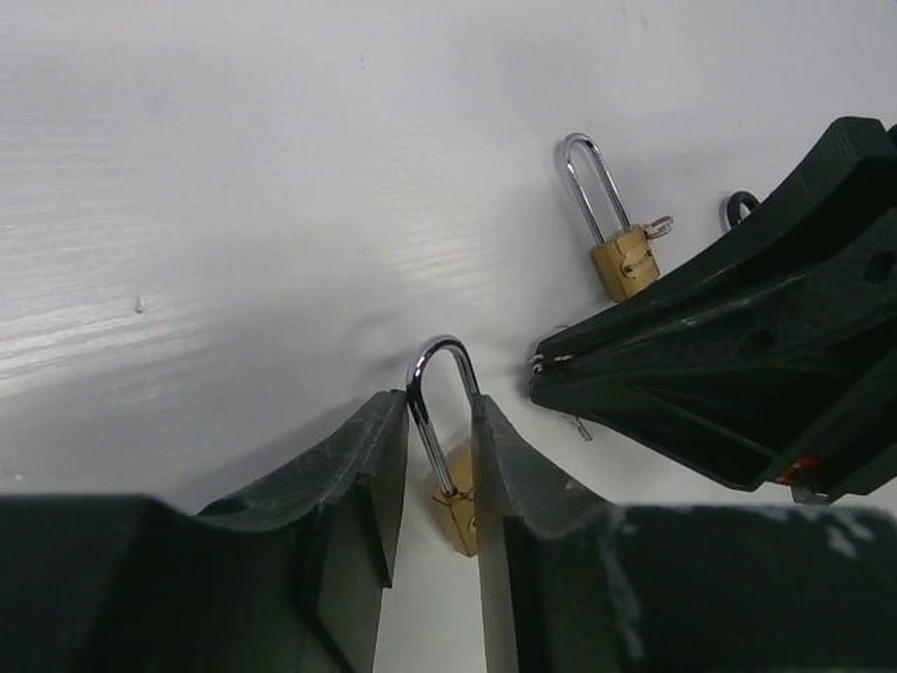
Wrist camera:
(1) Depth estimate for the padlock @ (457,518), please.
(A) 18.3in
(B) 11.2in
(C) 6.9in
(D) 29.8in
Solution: C
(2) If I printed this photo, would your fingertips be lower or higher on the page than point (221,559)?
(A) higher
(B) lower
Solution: A
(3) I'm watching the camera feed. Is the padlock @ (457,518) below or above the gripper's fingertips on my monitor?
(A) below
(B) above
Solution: A
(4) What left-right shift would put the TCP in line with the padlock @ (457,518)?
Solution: Right 0.2in
